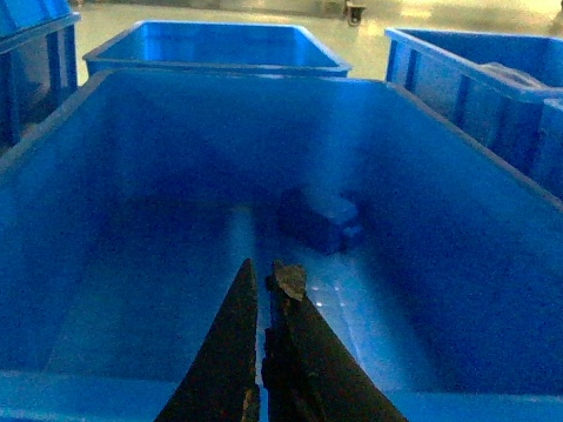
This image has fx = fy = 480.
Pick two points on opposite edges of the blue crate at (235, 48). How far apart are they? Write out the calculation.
Real size ≈ 32.2 cm
Opposite edges: (98, 48), (327, 49)
Size in the image = √((327 − 98)² + (49 − 48)²) = 229 px
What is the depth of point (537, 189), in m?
0.276
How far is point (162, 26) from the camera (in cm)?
92.6
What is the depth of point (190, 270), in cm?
45.2
